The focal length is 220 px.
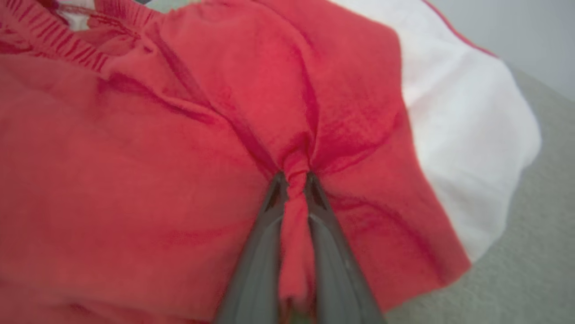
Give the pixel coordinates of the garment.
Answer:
(179, 148)

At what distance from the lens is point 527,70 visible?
11.4cm
